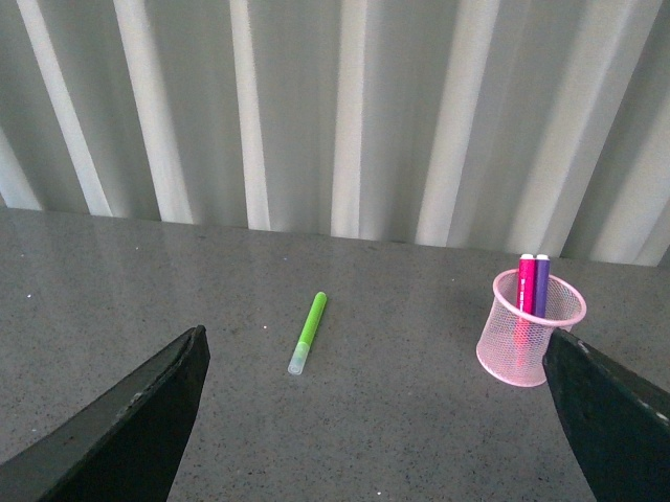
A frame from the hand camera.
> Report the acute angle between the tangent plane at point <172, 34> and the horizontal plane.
~88°
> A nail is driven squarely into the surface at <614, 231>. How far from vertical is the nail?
~87°
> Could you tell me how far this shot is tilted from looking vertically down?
~59°
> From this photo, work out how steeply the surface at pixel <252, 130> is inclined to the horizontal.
~84°
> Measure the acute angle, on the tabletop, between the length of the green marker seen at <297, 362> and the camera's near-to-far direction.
~10°
